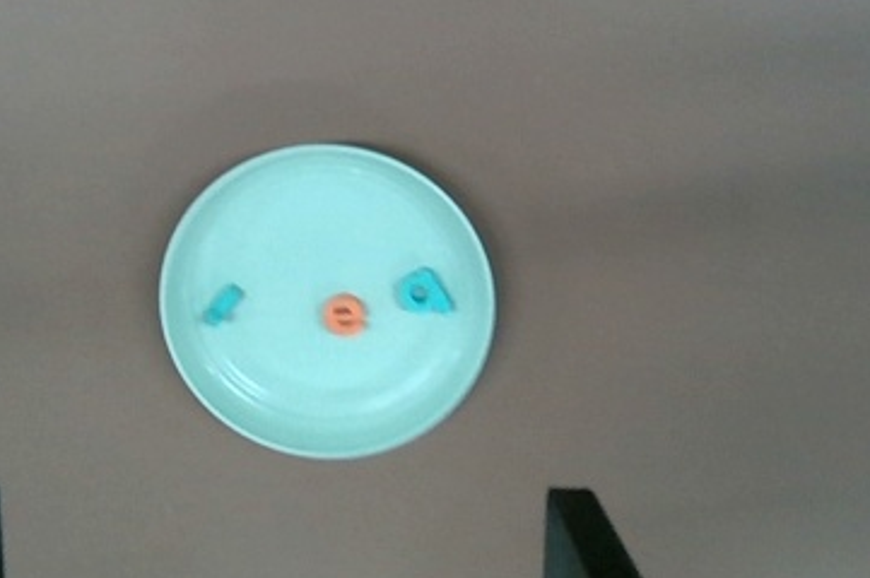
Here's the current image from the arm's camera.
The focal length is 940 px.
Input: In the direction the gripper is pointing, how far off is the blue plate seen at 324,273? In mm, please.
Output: Around 403 millimetres to go.
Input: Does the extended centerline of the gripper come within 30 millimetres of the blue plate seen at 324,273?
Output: no
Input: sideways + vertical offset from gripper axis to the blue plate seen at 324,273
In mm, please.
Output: It's 3 millimetres to the right and 50 millimetres down in the gripper's frame.
